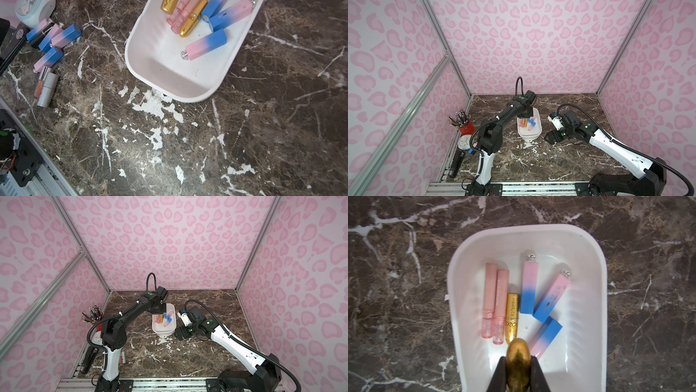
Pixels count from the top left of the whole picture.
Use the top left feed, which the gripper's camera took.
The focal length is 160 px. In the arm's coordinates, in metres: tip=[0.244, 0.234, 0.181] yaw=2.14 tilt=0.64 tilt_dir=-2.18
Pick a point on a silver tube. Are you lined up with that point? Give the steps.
Silver tube: pixel (48, 89)
Spot straight below the gripper: (203, 148)
Gap right in the image ≈ -0.342 m
Gap up in the image ≈ 0.105 m
Image right, in the arm's axes = (cos(yaw), sin(yaw)) = (cos(2.14), sin(2.14)) = (-0.539, 0.842)
Image up, in the arm's axes = (-sin(yaw), cos(yaw)) = (-0.842, -0.539)
Move = gap right × image right + gap up × image up = -0.342 × (-0.539, 0.842) + 0.105 × (-0.842, -0.539) = (0.096, -0.345) m
Goal = tip + move = (0.244, 0.234) + (0.096, -0.345) = (0.340, -0.111) m
Distance to move = √(0.096² + (-0.345)²) = 0.358 m
Lined up (within 0.02 m)? 0.358 ≥ 0.02, so no
